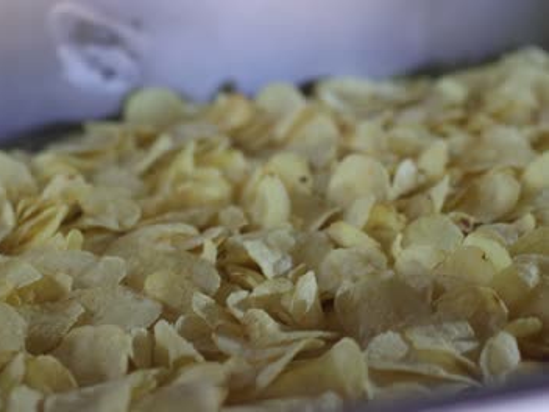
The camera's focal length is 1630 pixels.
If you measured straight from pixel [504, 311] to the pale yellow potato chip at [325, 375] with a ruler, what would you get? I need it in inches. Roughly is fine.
5 in
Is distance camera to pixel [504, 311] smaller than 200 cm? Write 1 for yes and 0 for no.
1
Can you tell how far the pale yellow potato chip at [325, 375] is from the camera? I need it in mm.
811 mm, roughly.
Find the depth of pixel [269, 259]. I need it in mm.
Depth: 981 mm.
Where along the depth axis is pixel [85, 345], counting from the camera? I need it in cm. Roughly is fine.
Its depth is about 87 cm.
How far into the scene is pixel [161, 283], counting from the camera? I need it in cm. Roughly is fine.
Estimated at 94 cm.
